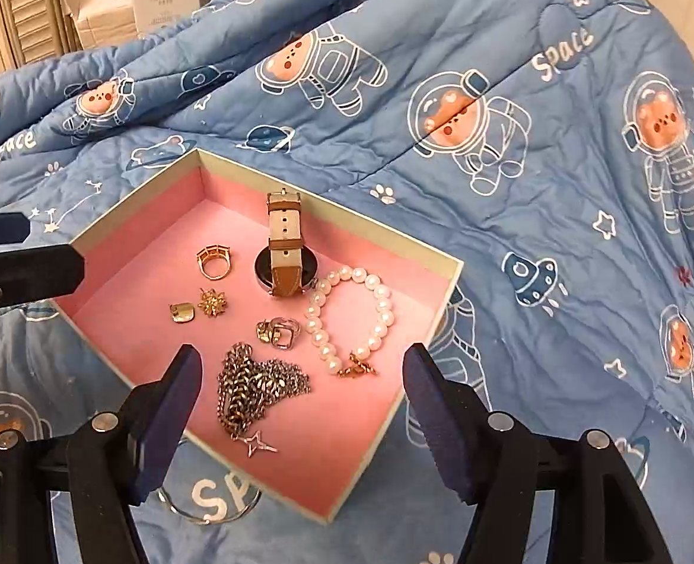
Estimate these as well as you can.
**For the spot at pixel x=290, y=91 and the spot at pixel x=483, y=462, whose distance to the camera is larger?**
the spot at pixel x=290, y=91

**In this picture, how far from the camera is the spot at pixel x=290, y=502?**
0.114 metres

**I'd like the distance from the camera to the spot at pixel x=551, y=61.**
0.218 metres

